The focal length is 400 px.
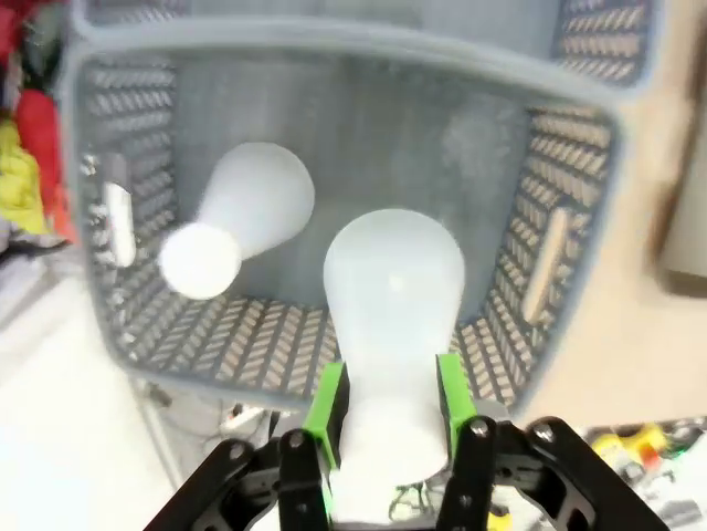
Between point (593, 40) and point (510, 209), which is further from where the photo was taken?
point (510, 209)

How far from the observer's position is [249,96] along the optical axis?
11.00 inches

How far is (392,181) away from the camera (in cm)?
30.6

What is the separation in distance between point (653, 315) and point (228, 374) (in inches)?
16.79

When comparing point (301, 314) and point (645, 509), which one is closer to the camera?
point (645, 509)

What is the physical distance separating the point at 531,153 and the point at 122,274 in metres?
0.316

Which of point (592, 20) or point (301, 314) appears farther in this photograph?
point (301, 314)

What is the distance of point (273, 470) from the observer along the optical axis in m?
0.098

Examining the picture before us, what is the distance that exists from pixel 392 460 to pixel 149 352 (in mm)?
231

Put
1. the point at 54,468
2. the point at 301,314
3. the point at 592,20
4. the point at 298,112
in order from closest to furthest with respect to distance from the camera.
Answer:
the point at 592,20, the point at 298,112, the point at 301,314, the point at 54,468

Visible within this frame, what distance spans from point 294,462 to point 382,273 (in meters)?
0.107

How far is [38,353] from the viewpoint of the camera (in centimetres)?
101.4

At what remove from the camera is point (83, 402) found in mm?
1234

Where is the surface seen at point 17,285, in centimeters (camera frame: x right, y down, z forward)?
(-143.9, 5.8, 126.2)

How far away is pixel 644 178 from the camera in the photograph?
0.950 feet

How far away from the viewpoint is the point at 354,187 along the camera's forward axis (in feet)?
1.015

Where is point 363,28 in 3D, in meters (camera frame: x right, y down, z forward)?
(0.003, -0.105, 0.151)

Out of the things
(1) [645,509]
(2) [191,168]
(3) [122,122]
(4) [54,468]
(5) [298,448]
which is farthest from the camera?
(4) [54,468]

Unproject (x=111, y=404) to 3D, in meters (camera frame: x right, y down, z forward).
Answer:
(-1.036, 0.557, 1.409)

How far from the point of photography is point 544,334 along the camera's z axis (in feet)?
0.771

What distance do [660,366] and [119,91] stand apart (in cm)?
60.5

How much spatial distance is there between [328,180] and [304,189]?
2.5 cm

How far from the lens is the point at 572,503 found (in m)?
0.075
